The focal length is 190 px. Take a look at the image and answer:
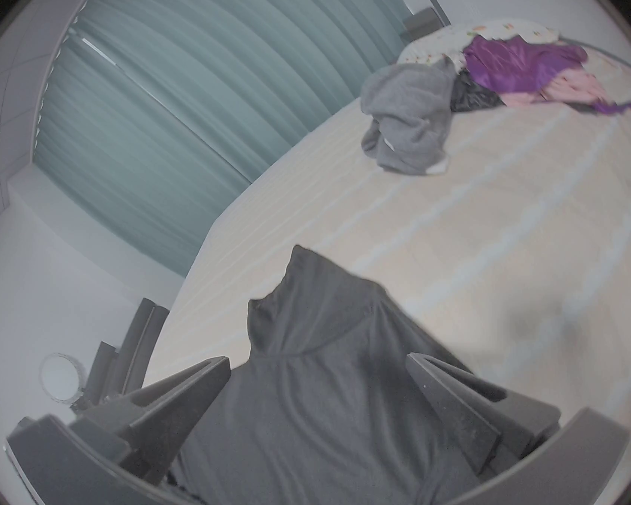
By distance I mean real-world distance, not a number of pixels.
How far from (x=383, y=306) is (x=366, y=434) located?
106 mm

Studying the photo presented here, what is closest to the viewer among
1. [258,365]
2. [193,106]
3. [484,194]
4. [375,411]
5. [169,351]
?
[375,411]

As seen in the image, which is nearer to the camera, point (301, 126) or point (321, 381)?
point (321, 381)

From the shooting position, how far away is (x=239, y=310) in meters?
0.336

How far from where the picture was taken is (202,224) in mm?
1726

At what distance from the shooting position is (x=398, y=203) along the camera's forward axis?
0.768 ft

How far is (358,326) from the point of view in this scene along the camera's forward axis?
0.569 feet

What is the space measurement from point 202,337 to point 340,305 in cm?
36.1

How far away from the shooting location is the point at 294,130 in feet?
3.928

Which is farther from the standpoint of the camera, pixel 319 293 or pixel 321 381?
pixel 319 293

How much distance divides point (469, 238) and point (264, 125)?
1390 mm

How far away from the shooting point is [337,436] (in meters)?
0.116

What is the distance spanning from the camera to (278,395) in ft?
0.576

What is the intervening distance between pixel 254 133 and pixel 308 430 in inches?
58.48

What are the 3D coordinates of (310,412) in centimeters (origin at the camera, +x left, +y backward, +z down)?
(0.4, -14.4, 14.6)

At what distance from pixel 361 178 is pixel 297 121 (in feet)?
3.707

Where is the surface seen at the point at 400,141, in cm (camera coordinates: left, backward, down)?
(-10.9, -21.8, -14.3)

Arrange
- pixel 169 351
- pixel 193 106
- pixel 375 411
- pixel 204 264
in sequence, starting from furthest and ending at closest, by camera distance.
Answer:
pixel 193 106
pixel 204 264
pixel 169 351
pixel 375 411

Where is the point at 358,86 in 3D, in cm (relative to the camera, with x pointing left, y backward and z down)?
(-28.0, -103.4, -108.6)

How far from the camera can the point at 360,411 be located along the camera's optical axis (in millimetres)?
122

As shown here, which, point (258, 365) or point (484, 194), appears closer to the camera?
point (484, 194)

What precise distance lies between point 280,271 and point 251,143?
126.9 cm

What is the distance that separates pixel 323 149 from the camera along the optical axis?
585mm
